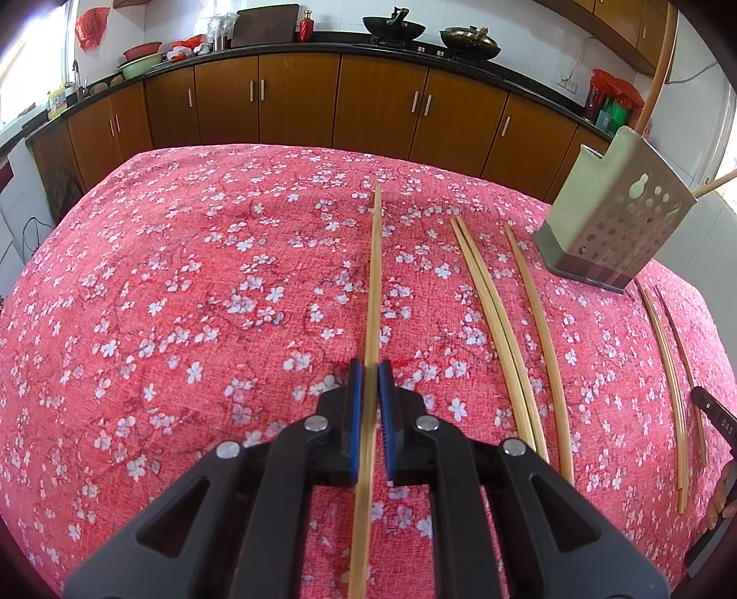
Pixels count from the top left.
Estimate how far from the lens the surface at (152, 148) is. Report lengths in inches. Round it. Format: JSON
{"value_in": 46}
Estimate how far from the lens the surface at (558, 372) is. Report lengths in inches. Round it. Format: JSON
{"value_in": 5}
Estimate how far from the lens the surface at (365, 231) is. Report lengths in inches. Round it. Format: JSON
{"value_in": 8}
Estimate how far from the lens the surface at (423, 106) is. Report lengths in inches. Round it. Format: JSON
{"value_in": 41}
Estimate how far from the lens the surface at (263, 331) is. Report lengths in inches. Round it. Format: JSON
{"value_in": 5}
